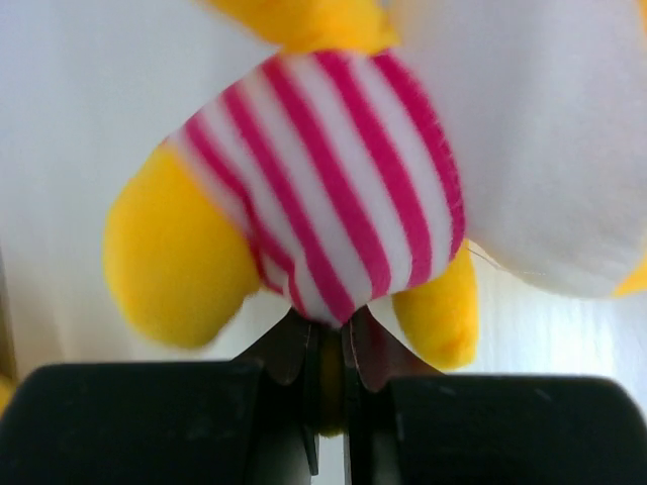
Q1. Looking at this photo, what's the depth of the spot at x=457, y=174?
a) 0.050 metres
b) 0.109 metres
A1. b

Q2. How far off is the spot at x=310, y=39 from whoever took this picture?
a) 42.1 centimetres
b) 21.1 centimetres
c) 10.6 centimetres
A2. c

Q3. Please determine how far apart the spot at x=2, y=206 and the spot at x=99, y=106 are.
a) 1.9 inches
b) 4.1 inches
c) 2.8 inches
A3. c

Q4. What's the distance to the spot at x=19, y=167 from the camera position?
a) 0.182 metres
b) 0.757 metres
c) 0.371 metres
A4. a

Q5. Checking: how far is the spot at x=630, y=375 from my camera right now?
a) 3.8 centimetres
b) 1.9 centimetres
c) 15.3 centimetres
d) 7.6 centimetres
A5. c

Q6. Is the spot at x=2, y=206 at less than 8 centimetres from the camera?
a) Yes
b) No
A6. b

